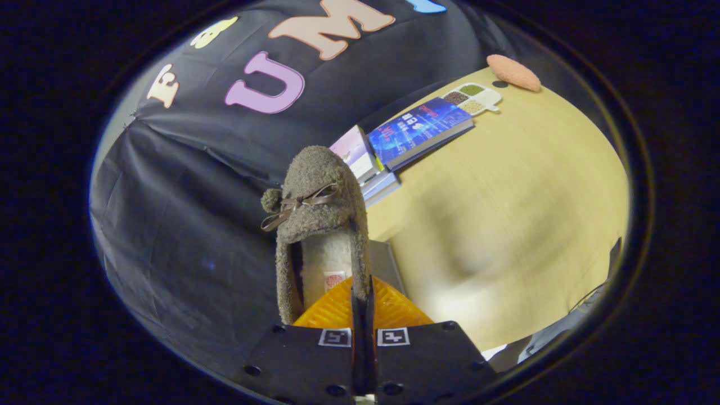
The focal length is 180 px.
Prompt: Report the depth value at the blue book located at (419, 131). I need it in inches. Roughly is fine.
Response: 16

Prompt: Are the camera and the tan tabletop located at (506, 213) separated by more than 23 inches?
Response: no

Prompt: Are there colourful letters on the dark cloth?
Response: Yes, there are.

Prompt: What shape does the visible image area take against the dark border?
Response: The scene appears inside a rounded, fisheye-like area surrounded by black.

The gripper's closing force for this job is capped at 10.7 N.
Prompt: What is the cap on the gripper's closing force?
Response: The closing force is capped at 10.7 N.

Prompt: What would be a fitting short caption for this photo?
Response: Fuzzy slipper at a robot gripper

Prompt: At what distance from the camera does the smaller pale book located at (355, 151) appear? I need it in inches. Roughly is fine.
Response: 19

